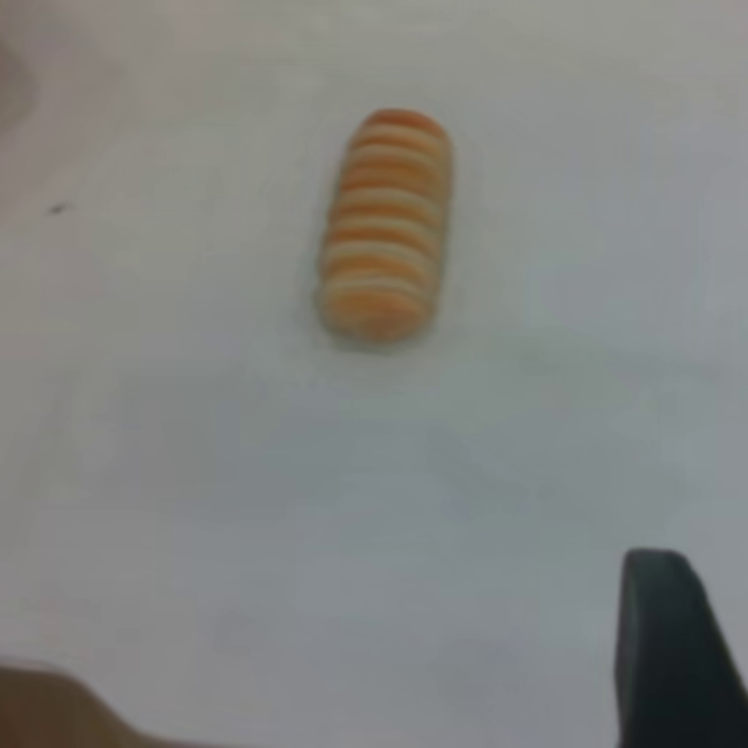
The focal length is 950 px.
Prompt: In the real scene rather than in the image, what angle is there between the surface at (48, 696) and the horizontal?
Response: 0 deg

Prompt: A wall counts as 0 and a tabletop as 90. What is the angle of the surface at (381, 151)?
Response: 80 deg

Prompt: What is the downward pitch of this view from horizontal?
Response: 59 deg

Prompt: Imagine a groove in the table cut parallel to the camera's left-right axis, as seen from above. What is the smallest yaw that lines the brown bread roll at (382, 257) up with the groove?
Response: 80 deg

